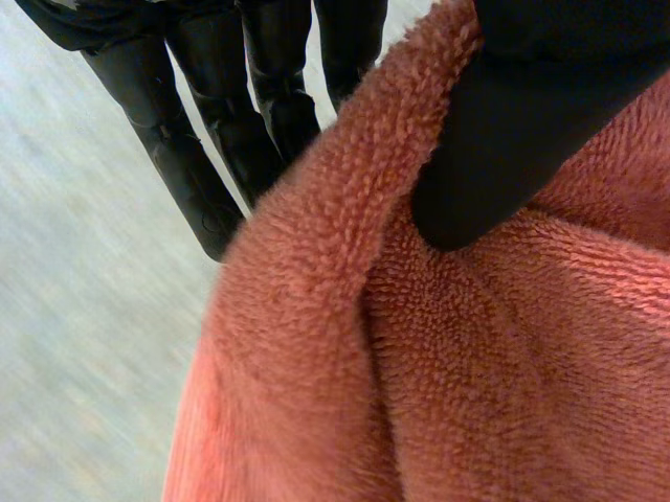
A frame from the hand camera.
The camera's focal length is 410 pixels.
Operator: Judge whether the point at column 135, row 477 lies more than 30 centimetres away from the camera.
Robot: Yes.
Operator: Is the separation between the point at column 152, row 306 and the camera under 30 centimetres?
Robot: No.
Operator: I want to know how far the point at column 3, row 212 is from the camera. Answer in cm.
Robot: Its depth is about 45.3 centimetres.
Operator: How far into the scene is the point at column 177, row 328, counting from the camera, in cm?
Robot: Maybe 50.5 centimetres.
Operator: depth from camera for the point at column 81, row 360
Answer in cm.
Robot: Estimated at 46.1 centimetres.
